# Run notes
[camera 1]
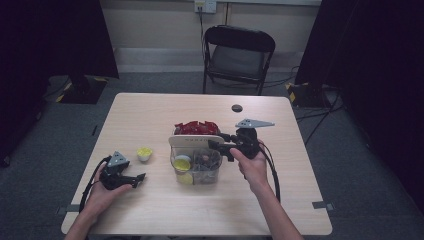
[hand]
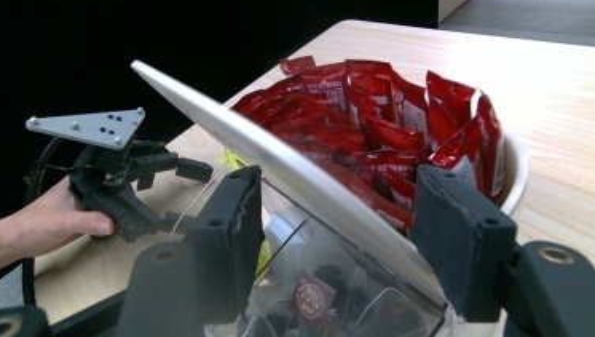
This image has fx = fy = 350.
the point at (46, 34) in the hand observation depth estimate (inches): 25.1
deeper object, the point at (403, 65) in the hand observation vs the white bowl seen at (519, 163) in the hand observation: point at (403, 65) in the hand observation
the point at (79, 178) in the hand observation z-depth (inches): 12.9
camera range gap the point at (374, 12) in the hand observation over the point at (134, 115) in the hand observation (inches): 28.5
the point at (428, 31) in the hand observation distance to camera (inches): 19.7
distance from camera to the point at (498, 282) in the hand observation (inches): 2.8
